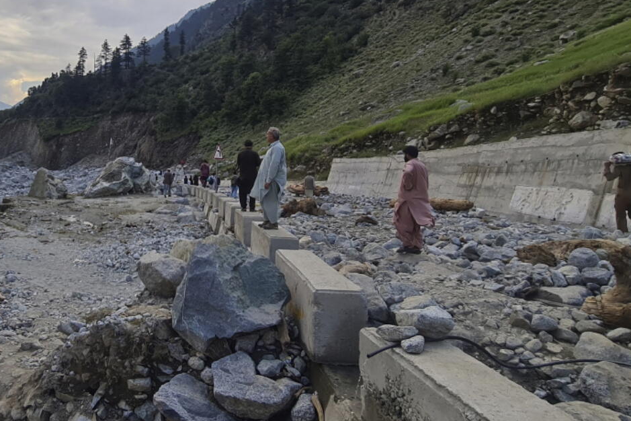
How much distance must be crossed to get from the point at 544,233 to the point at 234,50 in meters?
78.8

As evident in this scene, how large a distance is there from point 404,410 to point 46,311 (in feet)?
20.4

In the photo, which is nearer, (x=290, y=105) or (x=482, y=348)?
(x=482, y=348)

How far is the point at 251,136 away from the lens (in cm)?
4948

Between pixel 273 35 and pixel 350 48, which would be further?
pixel 273 35

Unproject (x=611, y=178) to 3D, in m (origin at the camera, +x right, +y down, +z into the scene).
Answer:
(5.19, -0.55, 7.86)

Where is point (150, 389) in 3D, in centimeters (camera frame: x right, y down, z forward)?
(-144, 155, 356)

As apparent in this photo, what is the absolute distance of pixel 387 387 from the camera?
2675mm

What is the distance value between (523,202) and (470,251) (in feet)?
18.1

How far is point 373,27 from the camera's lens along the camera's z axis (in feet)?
182

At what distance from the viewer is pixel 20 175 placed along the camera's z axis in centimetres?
4618

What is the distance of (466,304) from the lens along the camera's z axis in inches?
163

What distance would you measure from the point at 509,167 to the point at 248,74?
56.5 metres

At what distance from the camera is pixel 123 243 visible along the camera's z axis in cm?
1211

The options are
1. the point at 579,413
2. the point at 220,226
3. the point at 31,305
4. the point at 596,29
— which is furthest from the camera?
the point at 596,29

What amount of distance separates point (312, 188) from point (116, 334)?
1333 centimetres

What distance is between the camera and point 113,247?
11373 mm

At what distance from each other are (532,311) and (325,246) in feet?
12.4

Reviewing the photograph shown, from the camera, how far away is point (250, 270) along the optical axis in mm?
4215

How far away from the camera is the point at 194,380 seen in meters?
3.52

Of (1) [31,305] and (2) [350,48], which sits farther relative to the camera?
(2) [350,48]

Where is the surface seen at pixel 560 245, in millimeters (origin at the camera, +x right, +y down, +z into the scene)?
(3389, 487, 6132)

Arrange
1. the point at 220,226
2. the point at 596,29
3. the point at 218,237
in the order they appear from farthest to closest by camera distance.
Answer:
1. the point at 596,29
2. the point at 220,226
3. the point at 218,237
